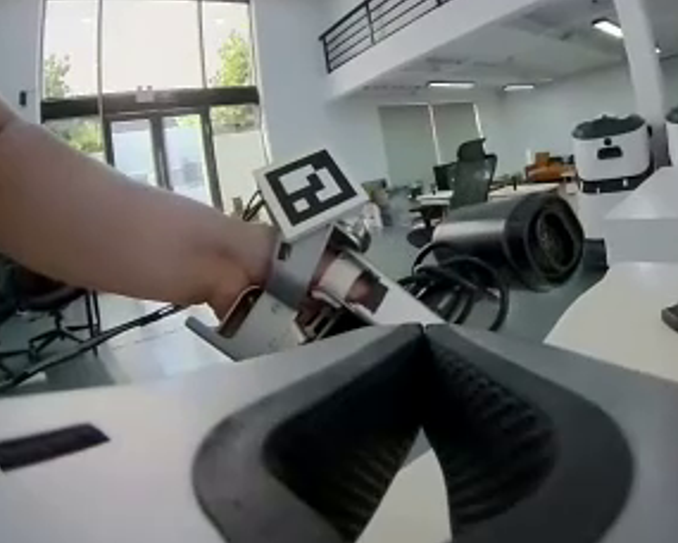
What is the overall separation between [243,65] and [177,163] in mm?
1969

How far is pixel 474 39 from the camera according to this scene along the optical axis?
3.374 meters

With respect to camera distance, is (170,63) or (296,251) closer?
(296,251)

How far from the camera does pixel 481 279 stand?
26.6 cm

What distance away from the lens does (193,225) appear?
0.888 feet

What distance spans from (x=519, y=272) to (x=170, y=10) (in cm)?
677.3

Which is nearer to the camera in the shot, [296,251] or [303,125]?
[296,251]

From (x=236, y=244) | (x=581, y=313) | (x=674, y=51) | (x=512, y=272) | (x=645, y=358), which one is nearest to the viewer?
(x=512, y=272)

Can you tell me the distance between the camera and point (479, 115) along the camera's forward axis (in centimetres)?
633.2

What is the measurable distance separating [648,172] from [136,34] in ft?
22.274

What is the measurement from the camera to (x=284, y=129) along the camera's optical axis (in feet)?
18.728

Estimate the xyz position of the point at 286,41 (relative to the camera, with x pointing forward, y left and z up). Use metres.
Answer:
(5.361, 1.057, 3.816)

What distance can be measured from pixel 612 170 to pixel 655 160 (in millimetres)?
502

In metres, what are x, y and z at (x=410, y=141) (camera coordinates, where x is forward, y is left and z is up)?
(6.689, -1.378, 2.531)

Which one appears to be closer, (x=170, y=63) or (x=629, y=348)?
(x=629, y=348)

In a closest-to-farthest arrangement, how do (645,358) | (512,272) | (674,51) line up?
(512,272) < (645,358) < (674,51)

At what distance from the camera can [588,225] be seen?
212.0 cm

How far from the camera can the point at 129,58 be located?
4741 millimetres

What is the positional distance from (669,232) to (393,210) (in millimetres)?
5419

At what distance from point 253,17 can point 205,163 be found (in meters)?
2.579

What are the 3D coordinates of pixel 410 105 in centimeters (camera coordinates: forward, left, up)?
(654.2, -137.0, 326.6)

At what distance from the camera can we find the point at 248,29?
5303 millimetres

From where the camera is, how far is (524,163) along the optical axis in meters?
6.009
